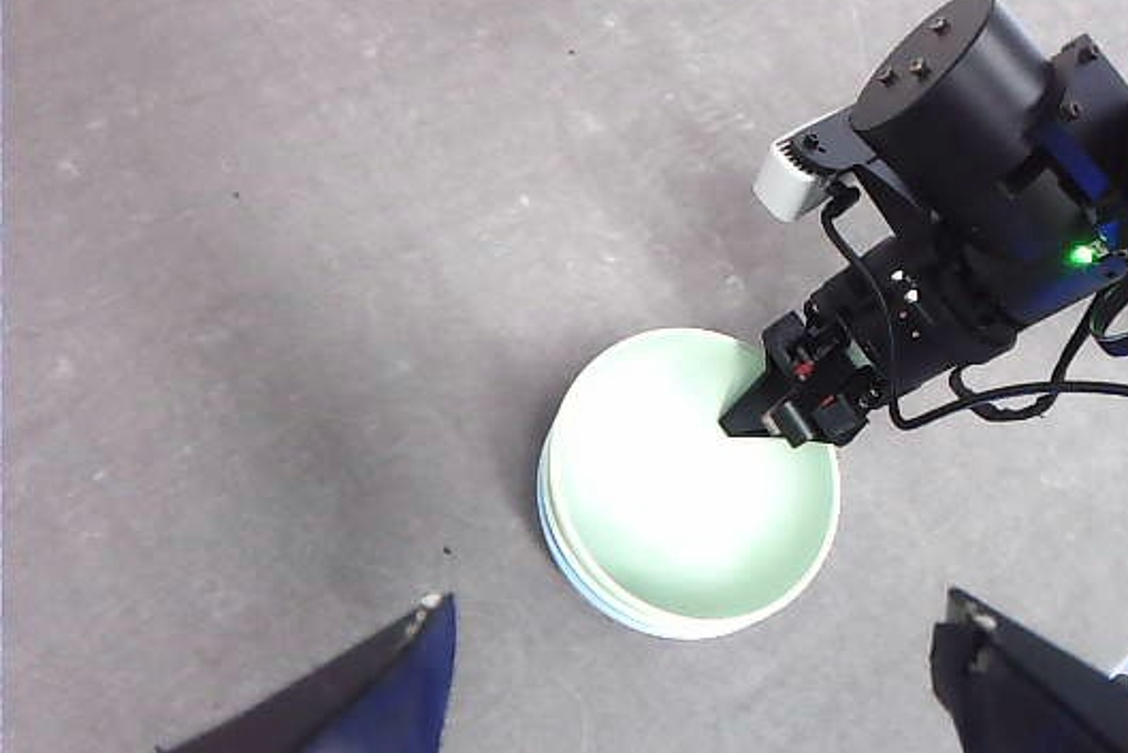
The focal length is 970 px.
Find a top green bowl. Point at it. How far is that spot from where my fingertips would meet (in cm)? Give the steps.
Where the fingertips would meet: at (697, 625), depth ≈ 13.3 cm
Top green bowl: at (687, 481), depth ≈ 48.1 cm
Forward = object depth - fingertip depth = 48.1 - 13.3 = 34.8 cm
Right of the fingertips ≈ -0.5 cm
Down from the fingertips ≈ -0.1 cm
Distance = √(forward² + right² + down²) = √(34.8² + (-0.5)² + (-0.1)²) = 34.8 cm
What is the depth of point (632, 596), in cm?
43.2
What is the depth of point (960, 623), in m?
0.121
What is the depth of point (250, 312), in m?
0.520
